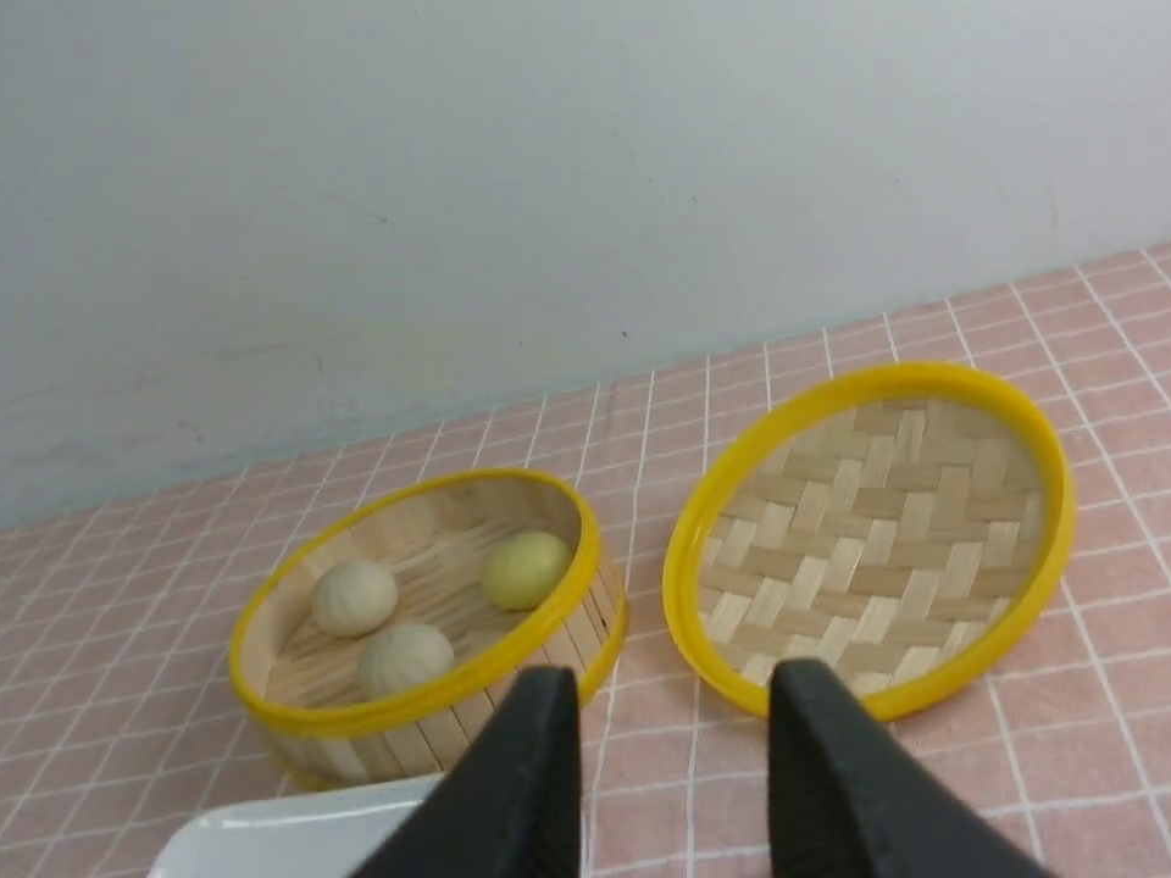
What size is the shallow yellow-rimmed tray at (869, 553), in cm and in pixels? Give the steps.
Actual size ≈ 21.9 cm
Opposite edges: (700, 674), (1044, 416)
Size in pixels = √((1044 − 700)² + (674 − 416)²) = 430 px
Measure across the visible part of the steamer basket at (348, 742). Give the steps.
Actual size ≈ 20.8 cm
Opposite edges: (250, 712), (602, 543)
Size in pixels = √((602 − 250)² + (712 − 543)²) = 390 px
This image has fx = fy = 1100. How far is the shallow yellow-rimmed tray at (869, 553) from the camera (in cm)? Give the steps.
Depth = focal length × actual size ÷ size in pixels = 1100 × 21.9 ÷ 430 = 56.0 cm
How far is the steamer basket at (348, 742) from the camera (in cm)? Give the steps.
Depth = focal length × actual size ÷ size in pixels = 1100 × 20.8 ÷ 390 = 58.7 cm
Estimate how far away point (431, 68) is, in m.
0.814
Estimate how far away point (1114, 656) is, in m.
0.517
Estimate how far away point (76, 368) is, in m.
1.005
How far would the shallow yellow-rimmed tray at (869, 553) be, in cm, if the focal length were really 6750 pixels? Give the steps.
Depth = focal length × actual size ÷ size in pixels = 6750 × 21.9 ÷ 430 = 343.8 cm
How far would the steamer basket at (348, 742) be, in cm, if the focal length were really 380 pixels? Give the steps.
Depth = focal length × actual size ÷ size in pixels = 380 × 20.8 ÷ 390 = 20.3 cm
